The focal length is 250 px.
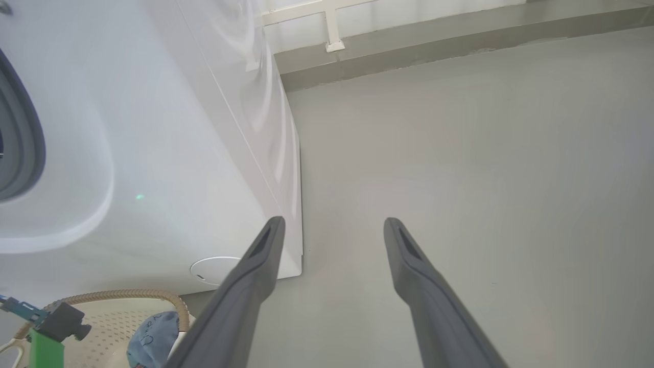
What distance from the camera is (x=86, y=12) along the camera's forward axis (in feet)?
0.461

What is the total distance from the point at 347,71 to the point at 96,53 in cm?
77.3

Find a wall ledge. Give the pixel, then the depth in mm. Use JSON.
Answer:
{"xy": [460, 40], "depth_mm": 796}

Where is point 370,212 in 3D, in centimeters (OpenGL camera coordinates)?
(8.5, -5.7, -49.6)

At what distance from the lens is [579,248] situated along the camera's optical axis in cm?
37.4

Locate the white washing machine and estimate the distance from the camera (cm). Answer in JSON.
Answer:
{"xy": [153, 153], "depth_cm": 21.8}

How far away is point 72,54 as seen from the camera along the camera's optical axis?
156 mm

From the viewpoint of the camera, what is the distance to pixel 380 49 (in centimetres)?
82.4

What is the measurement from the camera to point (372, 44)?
85.8 centimetres

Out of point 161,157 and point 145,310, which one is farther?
point 145,310

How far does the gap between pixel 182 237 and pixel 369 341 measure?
0.291m

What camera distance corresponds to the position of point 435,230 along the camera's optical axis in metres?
0.444

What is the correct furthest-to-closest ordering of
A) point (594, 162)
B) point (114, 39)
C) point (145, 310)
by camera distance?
point (594, 162) > point (145, 310) > point (114, 39)

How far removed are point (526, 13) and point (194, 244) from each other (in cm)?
118.9

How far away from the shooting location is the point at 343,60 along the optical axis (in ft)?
2.691

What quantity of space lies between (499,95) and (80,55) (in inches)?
31.93

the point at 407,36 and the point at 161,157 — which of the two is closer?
the point at 161,157

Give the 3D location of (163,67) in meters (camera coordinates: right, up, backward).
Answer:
(-0.113, 0.080, -0.168)

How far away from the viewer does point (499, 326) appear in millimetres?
332
